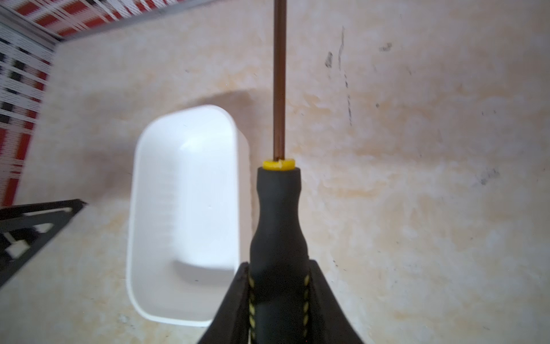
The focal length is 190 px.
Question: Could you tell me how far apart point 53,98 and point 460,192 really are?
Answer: approx. 33.3 inches

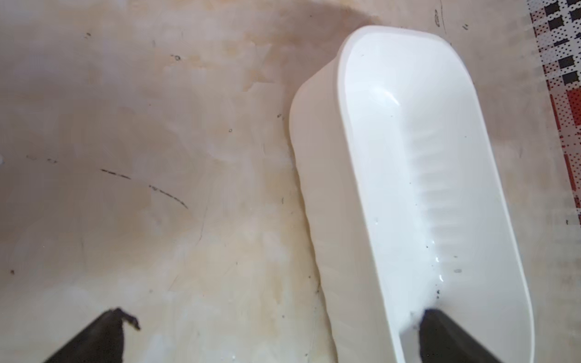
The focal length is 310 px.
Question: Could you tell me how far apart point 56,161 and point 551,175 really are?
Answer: approx. 26.1 inches

